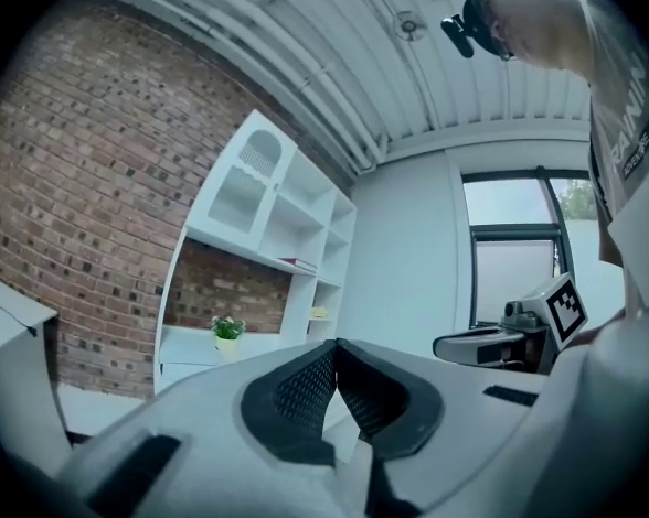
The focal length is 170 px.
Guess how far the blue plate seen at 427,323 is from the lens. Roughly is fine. I can't spot any blue plate.
Any cabinet door in view? Yes
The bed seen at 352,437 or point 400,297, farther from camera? I'd need a view that shows the bed, and this one doesn't.
